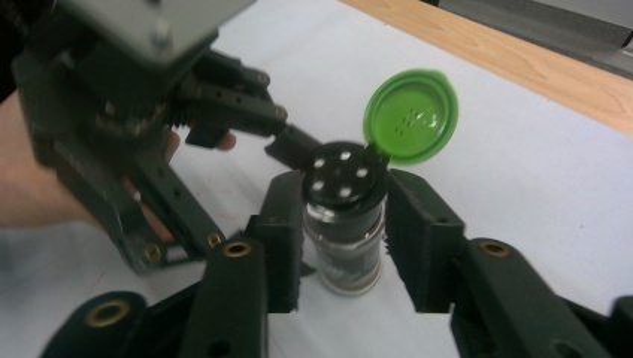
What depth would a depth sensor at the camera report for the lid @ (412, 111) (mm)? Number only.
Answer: 133
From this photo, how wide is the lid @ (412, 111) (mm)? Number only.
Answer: 37
